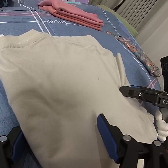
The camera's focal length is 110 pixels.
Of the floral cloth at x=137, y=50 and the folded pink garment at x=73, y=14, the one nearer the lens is the folded pink garment.
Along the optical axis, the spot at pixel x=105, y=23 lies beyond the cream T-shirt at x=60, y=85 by 52.0 cm.
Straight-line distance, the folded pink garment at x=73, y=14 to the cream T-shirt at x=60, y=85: 26.8 cm.
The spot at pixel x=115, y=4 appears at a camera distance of 105.5 cm.
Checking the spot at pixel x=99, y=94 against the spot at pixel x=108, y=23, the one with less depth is the spot at pixel x=99, y=94.
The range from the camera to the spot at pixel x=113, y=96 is 17.2 cm.
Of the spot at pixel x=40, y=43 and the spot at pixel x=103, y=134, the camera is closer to the spot at pixel x=103, y=134.
